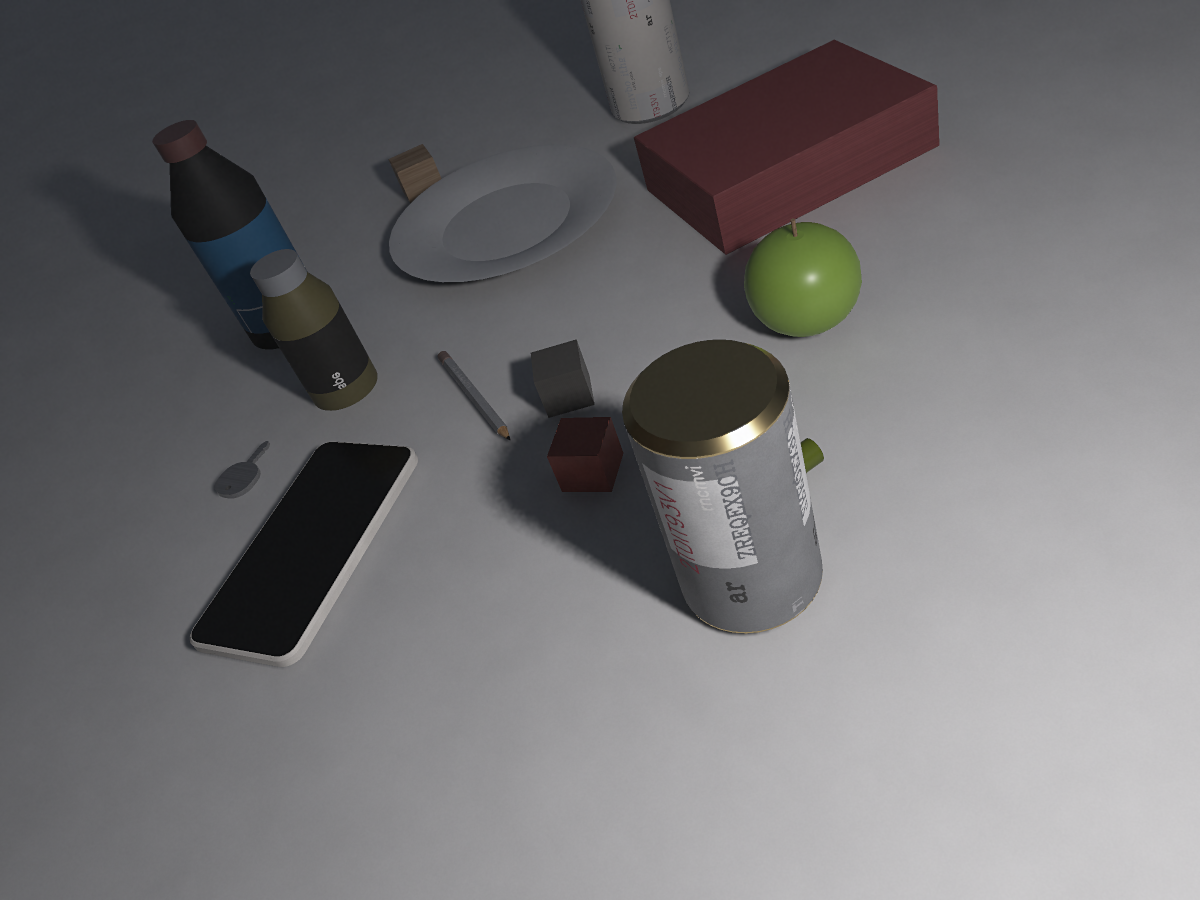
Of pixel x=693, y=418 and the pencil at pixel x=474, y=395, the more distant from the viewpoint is the pencil at pixel x=474, y=395.
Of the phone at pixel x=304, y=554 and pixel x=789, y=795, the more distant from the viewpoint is the phone at pixel x=304, y=554.
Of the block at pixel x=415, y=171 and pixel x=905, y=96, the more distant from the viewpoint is the block at pixel x=415, y=171.
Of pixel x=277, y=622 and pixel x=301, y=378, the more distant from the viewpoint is pixel x=301, y=378.
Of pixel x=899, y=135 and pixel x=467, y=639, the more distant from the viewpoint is pixel x=899, y=135.
